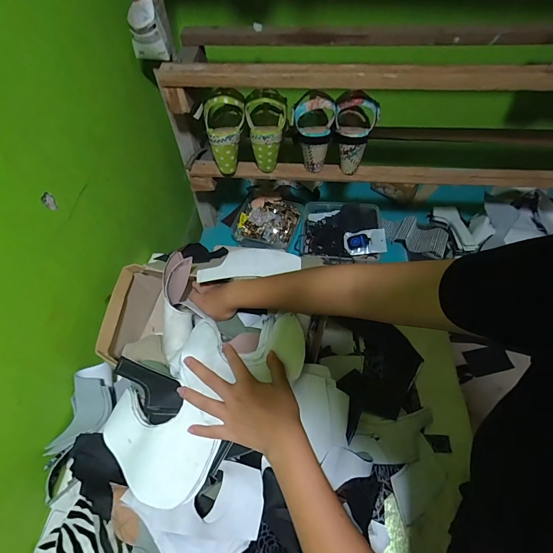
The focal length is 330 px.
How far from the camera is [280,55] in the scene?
2.329 feet

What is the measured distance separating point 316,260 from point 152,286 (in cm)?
36.5

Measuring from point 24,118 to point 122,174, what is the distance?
21.4 centimetres

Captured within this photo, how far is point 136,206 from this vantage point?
66.7 cm

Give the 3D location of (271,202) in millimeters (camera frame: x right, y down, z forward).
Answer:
(-13, -205, 923)

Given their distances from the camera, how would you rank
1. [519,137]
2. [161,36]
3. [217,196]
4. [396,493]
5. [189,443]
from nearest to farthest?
[189,443] → [396,493] → [161,36] → [519,137] → [217,196]

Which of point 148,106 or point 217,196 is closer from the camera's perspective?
point 148,106

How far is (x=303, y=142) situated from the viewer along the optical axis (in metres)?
0.640

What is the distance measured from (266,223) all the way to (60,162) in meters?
0.499

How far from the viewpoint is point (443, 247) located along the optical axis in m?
0.864

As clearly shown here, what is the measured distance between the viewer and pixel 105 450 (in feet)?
1.433

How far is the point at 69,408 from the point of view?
49.2cm

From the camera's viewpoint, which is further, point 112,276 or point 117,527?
point 112,276

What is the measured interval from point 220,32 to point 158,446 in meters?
0.731

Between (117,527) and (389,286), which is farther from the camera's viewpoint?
(117,527)

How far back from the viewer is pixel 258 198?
3.011 feet

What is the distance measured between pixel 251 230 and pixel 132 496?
618mm

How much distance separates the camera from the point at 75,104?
47.9 cm

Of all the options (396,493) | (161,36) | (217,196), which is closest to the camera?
(396,493)

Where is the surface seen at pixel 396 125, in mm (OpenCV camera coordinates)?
(292, -366, 810)

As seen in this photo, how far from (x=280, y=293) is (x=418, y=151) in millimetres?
790

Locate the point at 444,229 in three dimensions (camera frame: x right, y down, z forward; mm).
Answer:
(457, -128, 905)

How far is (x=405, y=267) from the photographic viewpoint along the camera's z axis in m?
0.355
